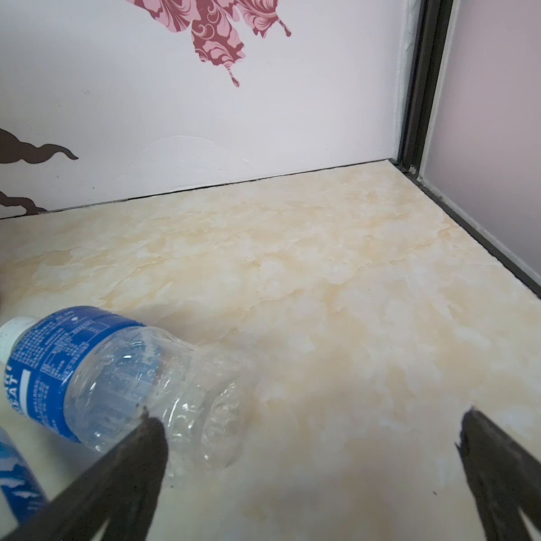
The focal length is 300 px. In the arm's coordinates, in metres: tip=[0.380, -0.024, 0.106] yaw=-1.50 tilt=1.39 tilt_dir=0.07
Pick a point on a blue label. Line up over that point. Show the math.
Blue label: pixel (50, 352)
Spot straight below the gripper: (318, 526)
Offset right in the image ≈ -0.140 m
Offset up in the image ≈ 0.058 m
Image right, in the arm's axes = (cos(yaw), sin(yaw)) = (cos(-1.50), sin(-1.50)) = (0.071, -0.997)
Image up, in the arm's axes = (-sin(yaw), cos(yaw)) = (0.997, 0.071)
Move = offset right × image right + offset up × image up = -0.140 × (0.071, -0.997) + 0.058 × (0.997, 0.071) = (0.048, 0.144) m
Goal = tip + move = (0.380, -0.024) + (0.048, 0.144) = (0.428, 0.120) m
Length of the move = √(0.048² + 0.144²) = 0.152 m
Lined up to begin with (within 0.02 m)? 0.152 ≥ 0.02, so no
